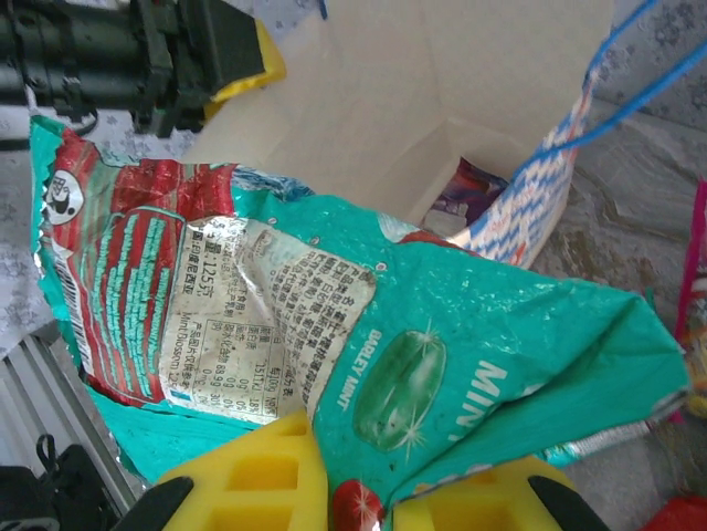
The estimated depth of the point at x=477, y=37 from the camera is 14.0 inches.
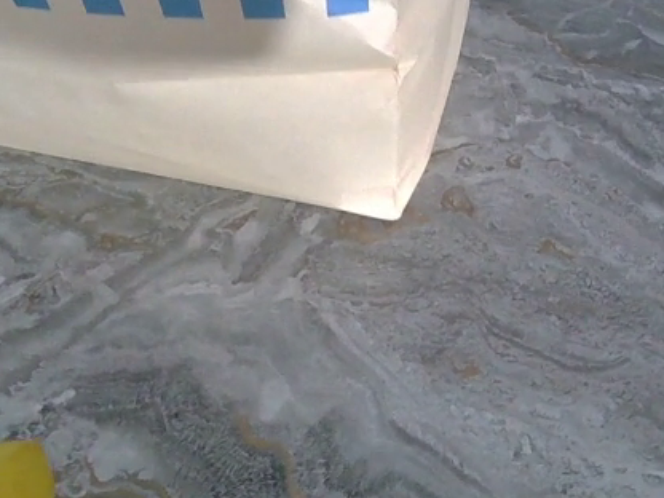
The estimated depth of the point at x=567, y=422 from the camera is 7.9 inches.
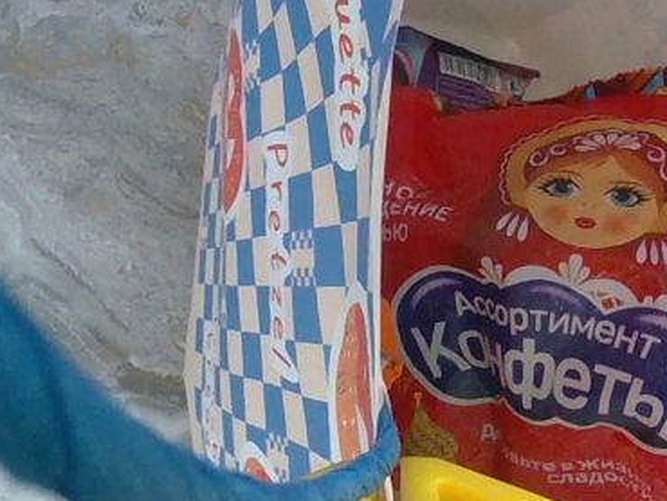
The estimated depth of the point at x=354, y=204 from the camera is 4.0 inches.
